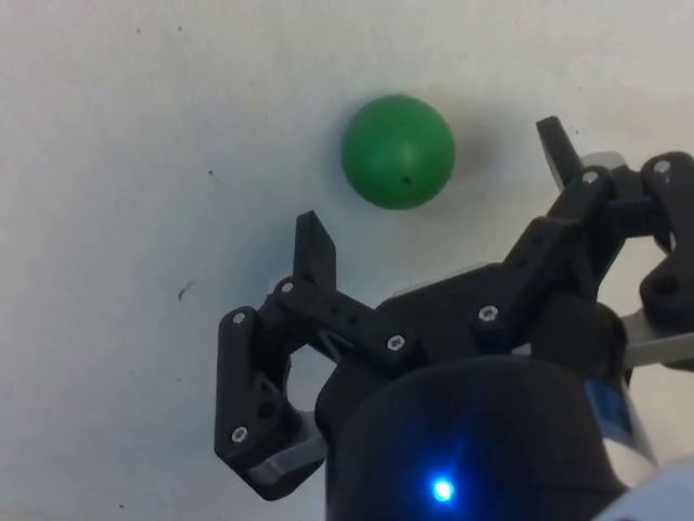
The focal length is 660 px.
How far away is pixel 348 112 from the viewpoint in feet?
0.88

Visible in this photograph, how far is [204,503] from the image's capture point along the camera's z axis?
1.514 ft

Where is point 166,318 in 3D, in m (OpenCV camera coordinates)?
(-0.095, 0.024, 0.344)

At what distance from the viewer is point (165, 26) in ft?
0.81

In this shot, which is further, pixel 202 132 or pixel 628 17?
pixel 202 132

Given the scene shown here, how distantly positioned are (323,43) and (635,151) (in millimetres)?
140

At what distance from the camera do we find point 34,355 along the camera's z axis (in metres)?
0.36

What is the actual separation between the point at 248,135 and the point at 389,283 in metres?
0.10

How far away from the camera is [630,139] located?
280mm

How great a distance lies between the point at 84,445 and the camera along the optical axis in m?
0.42

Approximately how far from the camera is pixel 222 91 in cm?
26.2

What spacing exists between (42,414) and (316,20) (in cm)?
28.7

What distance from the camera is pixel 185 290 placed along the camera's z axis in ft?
1.09

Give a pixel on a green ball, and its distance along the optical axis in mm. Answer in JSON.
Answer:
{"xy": [398, 152], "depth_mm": 241}

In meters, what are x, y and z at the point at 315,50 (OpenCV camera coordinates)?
(-0.013, -0.084, 0.252)

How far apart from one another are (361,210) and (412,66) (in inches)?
2.76

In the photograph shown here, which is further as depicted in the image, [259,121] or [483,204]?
[483,204]
